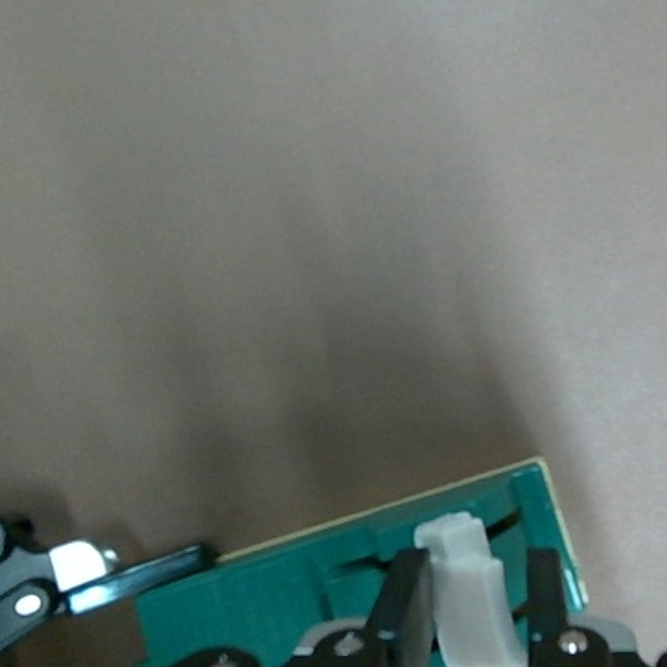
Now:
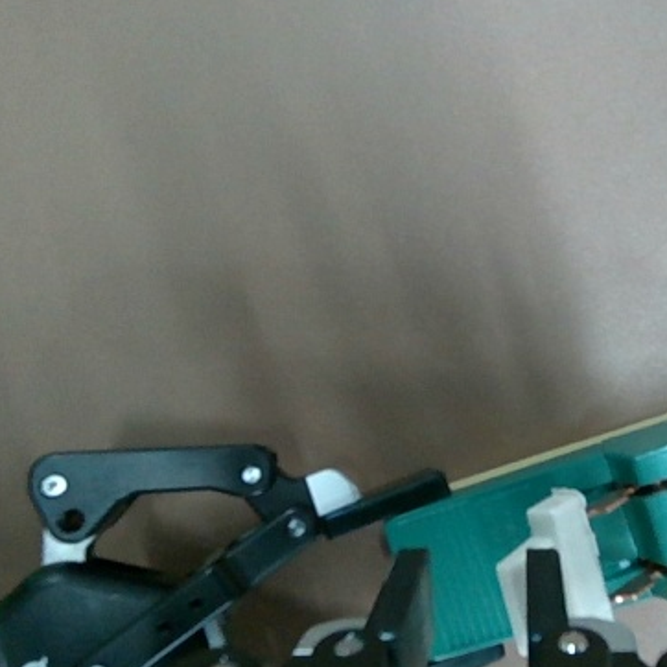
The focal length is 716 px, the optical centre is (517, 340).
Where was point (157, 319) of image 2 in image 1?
out of view
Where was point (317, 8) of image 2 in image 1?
[118, 74]
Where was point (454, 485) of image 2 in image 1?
[220, 557]
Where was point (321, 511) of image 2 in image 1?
[63, 586]
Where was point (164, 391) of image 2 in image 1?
out of view
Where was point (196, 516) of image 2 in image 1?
out of view
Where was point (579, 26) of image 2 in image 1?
[375, 108]
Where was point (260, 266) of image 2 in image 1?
[40, 327]
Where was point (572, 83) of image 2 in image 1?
[365, 161]
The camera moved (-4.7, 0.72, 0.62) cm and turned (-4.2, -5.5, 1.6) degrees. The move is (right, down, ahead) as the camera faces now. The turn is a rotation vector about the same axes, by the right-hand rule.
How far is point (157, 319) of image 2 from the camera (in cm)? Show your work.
In image 1: out of view, so can't triangulate
Estimated depth: about 23.8 cm
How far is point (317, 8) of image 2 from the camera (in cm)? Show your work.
In image 1: (118, 74)
Lens distortion: small
Corrected for the turn = (118, 74) rotated by (4.2, 5.5, -1.6) degrees = (186, 37)
Shift in x = 186 - 317 = -131 px
Pixels from centre = 186 - 517 = -331 px
Depth = (focal length * move right - pixels from centre * move ahead) / shift = (716 * (-4.7) - (-331) * 0.62) / (-131) = (-3365.2 - (-205.22)) / (-131) = -3159.98 / (-131) = 24.1 cm
